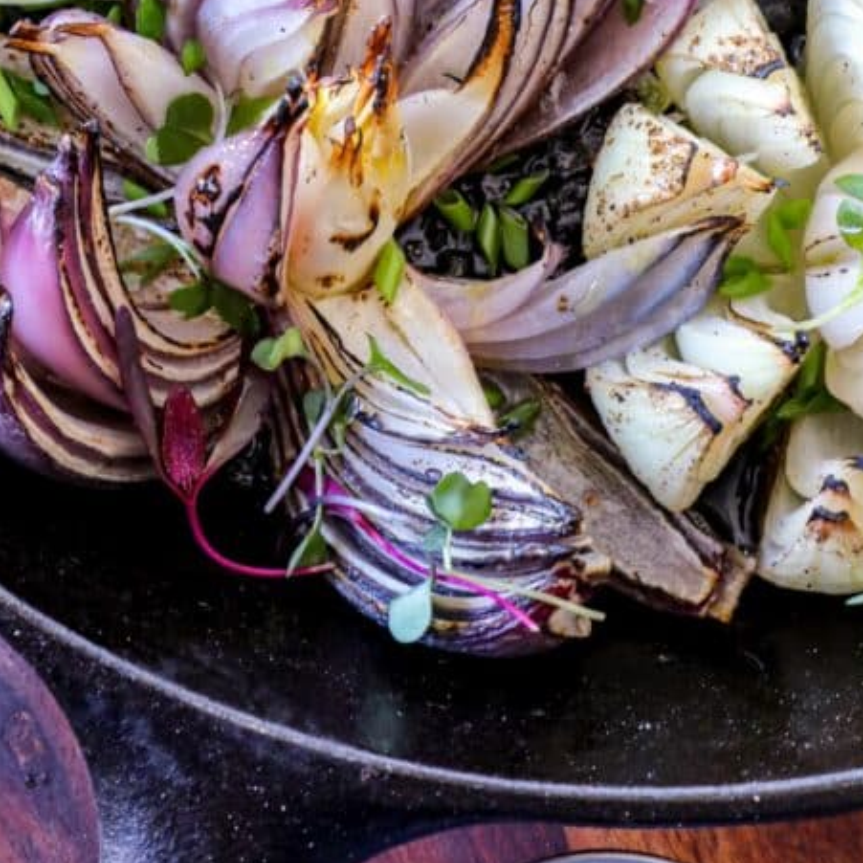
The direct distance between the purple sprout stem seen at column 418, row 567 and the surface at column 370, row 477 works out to 1.6 cm.
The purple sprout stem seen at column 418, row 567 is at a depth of 48.9 cm.
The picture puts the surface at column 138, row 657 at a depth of 48.0 cm.
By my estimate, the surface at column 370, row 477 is 49.6 cm from the camera.
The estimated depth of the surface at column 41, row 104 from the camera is 51.6 cm.
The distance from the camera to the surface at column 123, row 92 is 50.1 cm.
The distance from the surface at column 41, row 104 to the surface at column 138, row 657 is 9.1 cm.
